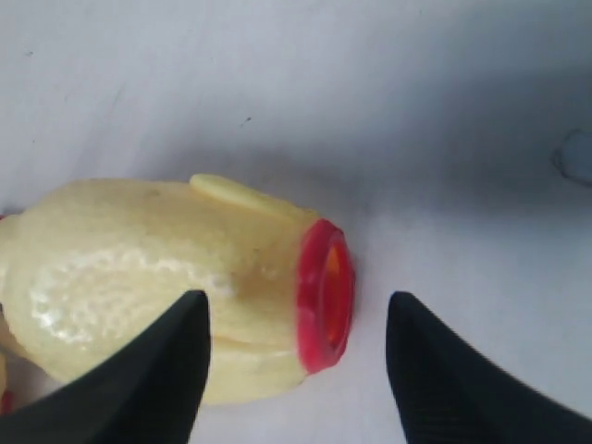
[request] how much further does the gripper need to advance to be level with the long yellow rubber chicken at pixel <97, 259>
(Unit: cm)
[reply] ~3.1 cm
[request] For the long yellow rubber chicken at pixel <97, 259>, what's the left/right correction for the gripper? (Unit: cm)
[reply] Left: 6.5 cm
